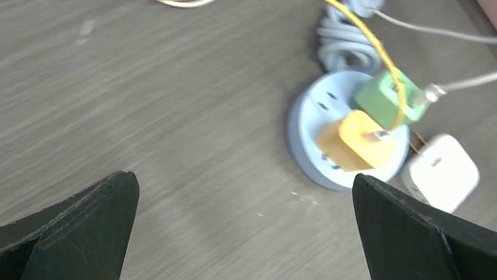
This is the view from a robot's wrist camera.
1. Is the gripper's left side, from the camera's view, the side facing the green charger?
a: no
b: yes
a
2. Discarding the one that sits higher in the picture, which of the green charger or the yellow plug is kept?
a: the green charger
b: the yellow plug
b
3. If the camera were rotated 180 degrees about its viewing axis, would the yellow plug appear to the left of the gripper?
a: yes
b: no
a
